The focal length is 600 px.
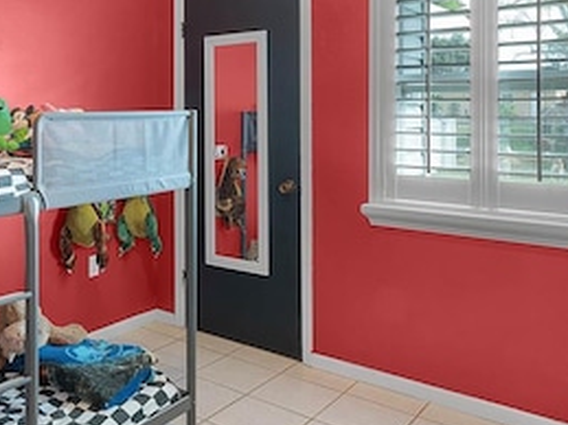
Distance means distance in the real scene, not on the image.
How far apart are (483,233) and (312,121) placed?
0.96 metres

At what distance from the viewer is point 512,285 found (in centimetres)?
303

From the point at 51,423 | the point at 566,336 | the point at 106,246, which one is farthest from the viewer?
the point at 106,246

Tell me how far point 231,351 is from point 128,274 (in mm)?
771

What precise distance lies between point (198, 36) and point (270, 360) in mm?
1933

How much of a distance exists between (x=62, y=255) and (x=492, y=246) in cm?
215

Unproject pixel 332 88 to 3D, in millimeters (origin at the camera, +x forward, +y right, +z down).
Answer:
(3248, 229, -662)

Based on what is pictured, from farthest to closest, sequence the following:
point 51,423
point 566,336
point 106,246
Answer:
1. point 106,246
2. point 566,336
3. point 51,423

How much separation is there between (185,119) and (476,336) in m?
1.65

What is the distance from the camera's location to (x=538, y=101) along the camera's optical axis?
281 cm

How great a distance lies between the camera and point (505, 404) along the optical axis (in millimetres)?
3132

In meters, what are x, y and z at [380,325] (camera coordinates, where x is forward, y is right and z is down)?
(3.35, 0.43, 0.54)

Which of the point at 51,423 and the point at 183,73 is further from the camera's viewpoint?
the point at 183,73

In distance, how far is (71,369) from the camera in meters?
2.53

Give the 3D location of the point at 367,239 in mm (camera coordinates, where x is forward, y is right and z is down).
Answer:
(3301, 380, 116)

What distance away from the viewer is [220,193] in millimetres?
3688

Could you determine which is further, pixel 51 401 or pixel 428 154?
pixel 428 154

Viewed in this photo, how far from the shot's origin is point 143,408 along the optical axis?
251 cm

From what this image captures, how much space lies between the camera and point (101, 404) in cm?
243

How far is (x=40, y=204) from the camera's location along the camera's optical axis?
1.97 meters

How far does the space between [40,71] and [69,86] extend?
0.73 ft

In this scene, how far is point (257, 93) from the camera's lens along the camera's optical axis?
3.48m
